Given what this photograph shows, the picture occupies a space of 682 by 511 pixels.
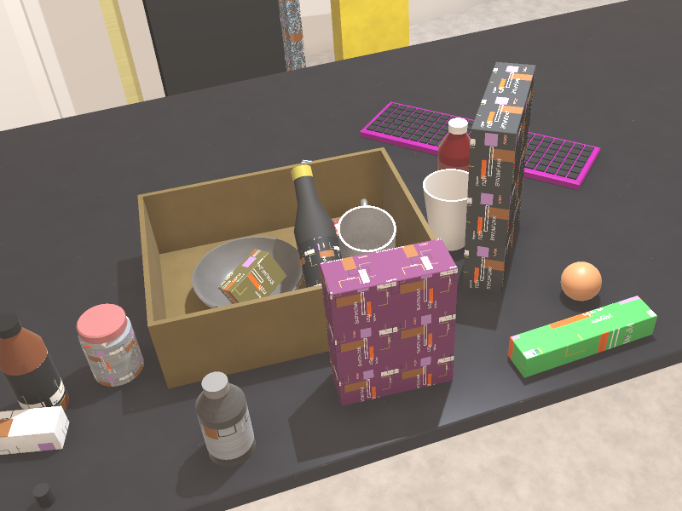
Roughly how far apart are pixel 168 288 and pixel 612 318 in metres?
0.66

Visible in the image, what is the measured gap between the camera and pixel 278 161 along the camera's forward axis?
1434 millimetres

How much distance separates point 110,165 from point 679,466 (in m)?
1.57

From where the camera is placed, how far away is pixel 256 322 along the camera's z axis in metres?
0.98

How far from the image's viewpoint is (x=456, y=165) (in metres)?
1.21

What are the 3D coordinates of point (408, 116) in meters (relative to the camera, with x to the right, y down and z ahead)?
(0.136, -0.280, 1.502)

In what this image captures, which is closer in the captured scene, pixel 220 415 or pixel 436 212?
pixel 220 415

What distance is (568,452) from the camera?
1.97 m

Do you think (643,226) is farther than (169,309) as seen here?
Yes

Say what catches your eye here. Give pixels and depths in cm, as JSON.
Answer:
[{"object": "bottle", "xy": [225, 421], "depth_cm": 86.1}, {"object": "box", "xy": [580, 335], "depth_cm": 99.2}]

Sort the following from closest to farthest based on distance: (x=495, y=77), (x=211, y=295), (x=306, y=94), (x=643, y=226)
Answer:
(x=495, y=77), (x=211, y=295), (x=643, y=226), (x=306, y=94)

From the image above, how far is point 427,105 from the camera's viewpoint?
1.56m

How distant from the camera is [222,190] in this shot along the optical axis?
46.87 inches

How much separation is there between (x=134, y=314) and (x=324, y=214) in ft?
1.08

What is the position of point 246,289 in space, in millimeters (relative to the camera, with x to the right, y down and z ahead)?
(-130, 46, 1032)

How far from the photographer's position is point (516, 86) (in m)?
1.03

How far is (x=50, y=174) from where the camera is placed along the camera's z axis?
1452 mm

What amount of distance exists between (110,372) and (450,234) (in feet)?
1.78
